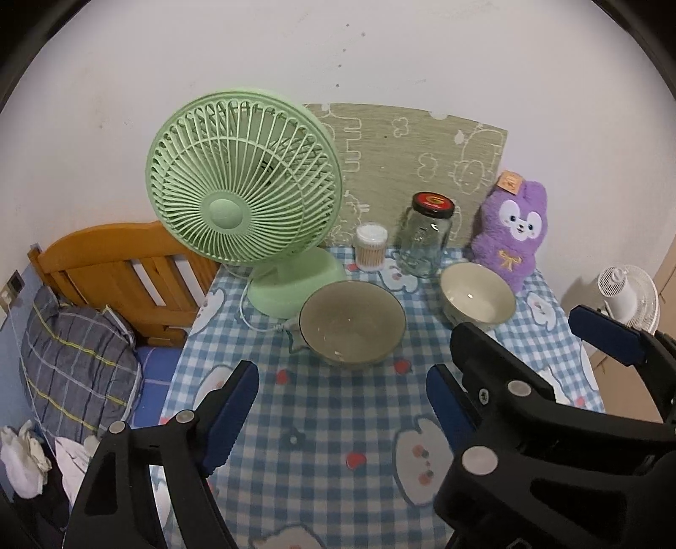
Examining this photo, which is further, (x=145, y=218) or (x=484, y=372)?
(x=145, y=218)

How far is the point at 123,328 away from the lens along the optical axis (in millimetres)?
630

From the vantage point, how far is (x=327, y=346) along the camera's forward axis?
31.7 cm

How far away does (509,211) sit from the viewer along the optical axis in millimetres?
369

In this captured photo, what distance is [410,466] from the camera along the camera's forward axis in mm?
242

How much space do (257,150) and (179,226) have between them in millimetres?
126

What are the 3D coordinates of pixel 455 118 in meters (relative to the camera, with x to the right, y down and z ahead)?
(0.189, -0.291, 0.325)

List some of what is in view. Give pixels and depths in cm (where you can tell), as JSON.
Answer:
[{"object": "swab tub", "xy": [371, 247], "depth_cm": 42.6}, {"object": "glass jar", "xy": [425, 236]}, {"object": "smaller cream bowl", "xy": [477, 298], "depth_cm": 37.9}, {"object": "green desk fan", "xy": [245, 190], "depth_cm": 19.9}, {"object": "purple plush", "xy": [509, 229], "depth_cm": 37.5}, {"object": "wide grey-green bowl", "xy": [352, 323], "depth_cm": 34.9}]

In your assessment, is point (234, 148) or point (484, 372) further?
point (234, 148)

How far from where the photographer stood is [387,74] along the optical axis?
28.2cm

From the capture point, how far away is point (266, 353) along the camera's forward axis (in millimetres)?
350

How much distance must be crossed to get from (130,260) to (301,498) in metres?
0.669

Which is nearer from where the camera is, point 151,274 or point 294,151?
point 294,151

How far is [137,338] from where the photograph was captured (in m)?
0.712

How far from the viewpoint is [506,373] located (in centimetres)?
6.4

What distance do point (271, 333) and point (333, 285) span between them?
119 millimetres

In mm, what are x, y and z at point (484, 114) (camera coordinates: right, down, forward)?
(243, -306, 309)

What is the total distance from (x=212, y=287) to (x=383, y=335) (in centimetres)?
32.2
